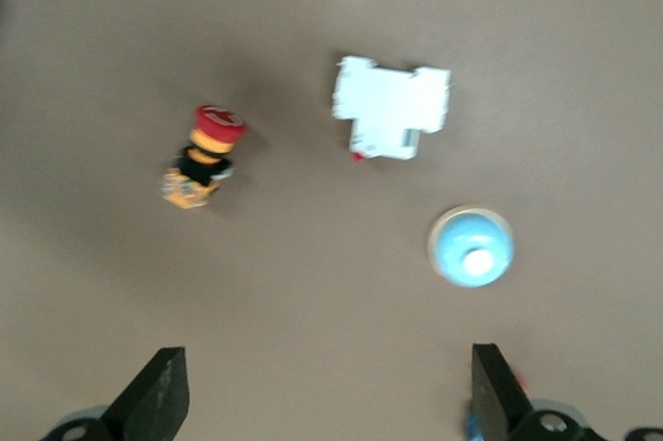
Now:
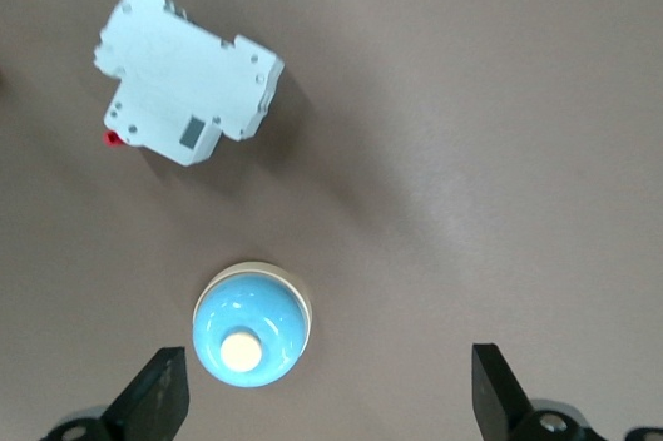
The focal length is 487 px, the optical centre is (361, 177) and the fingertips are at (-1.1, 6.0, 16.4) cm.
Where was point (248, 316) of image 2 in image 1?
[471, 240]
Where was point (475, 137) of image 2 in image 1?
[585, 75]
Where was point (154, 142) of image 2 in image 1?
[386, 151]
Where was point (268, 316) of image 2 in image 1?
[483, 237]
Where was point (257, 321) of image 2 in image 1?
[478, 242]
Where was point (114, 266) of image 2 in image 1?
[369, 235]
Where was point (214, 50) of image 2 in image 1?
[407, 81]
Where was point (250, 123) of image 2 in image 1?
[441, 119]
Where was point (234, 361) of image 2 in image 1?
[475, 269]
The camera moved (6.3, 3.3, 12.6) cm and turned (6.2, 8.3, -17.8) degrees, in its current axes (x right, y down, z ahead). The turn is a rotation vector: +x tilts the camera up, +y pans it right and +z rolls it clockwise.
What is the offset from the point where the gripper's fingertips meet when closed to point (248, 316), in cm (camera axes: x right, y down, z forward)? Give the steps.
Match in image 1: (471, 240)
Lens distortion: small
With the camera's turn undone = (471, 240) rotated by (-6.2, -8.3, 17.8) degrees = (369, 312)
Parallax in x = 369 - 248 = 121 px
Pixels from centre = 369 - 361 = 8 px
Depth = (focal length · move right - pixels from centre · move ahead) / parallax = (487 · 6.3 - 8 · 12.6) / 121 = (3068.1 - 100.8) / 121 = 2967.3 / 121 = 24.5 cm
Right of the camera = (x - centre x) · depth / focal length = (248 - 361) · 24.5 / 487 = -5.7 cm
Down from the camera = (y - centre y) · depth / focal length = (316 - 177) · 24.5 / 487 = 7.0 cm
Offset = (right, down, depth) - fingertips = (-5.7, 7.0, 24.5) - (-1.1, 6.0, 16.4) = (-4.6, 1.0, 8.1) cm
Is that point where the fingertips would close? no
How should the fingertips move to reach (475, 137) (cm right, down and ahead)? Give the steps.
Match in image 1: (585, 75)
Lens distortion: small
With the camera's turn undone = (585, 75) rotated by (-6.2, -8.3, 17.8) degrees = (515, 190)
Parallax in y = 190 - 137 = 53 px
Pixels from centre = 190 - 177 = 13 px
Depth = (focal length · move down - pixels from centre · move ahead) / parallax = (487 · 3.3 - 13 · 12.6) / 53 = (1607.1 - 163.8) / 53 = 1443.3 / 53 = 27.2 cm
Right of the camera = (x - centre x) · depth / focal length = (475 - 361) · 27.2 / 487 = 6.4 cm
Down from the camera = (y - centre y) · depth / focal length = (137 - 177) · 27.2 / 487 = -2.2 cm
Offset = (right, down, depth) - fingertips = (6.4, -2.2, 27.2) - (-1.1, 6.0, 16.4) = (7.5, -8.2, 10.8) cm
Is that point where the fingertips would close? no
